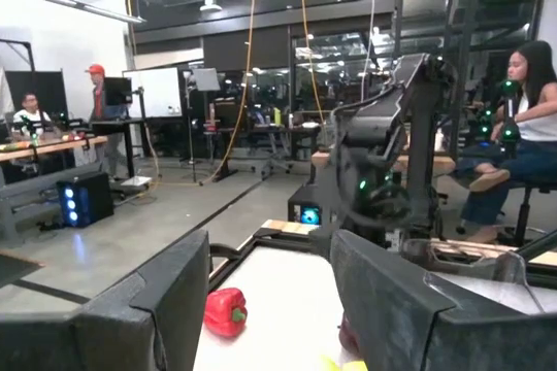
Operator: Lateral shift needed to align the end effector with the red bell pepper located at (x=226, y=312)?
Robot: Left: 3.2 centimetres.
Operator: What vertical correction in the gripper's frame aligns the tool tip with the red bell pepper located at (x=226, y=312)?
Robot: Down: 30.4 centimetres.
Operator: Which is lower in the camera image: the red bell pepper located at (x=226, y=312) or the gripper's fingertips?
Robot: The red bell pepper located at (x=226, y=312).
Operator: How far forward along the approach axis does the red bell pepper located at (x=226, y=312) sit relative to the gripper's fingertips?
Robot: 32.6 centimetres.
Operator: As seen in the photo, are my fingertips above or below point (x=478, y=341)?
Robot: Above.
